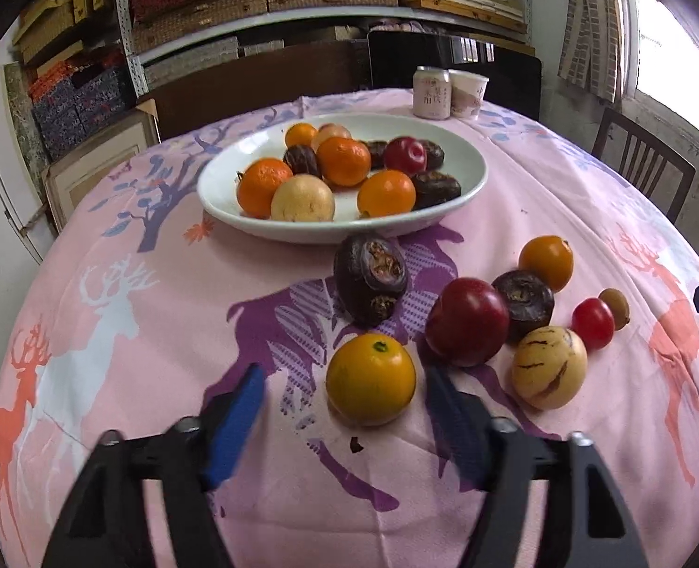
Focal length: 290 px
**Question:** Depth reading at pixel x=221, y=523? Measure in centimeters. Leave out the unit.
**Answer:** 8

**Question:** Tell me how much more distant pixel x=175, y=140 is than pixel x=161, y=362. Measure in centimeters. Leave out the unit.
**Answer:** 30

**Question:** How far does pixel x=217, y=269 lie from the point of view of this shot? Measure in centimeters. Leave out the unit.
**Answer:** 19

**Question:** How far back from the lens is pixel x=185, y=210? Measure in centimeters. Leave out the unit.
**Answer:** 25

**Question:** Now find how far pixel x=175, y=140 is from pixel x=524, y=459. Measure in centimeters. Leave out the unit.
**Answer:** 64

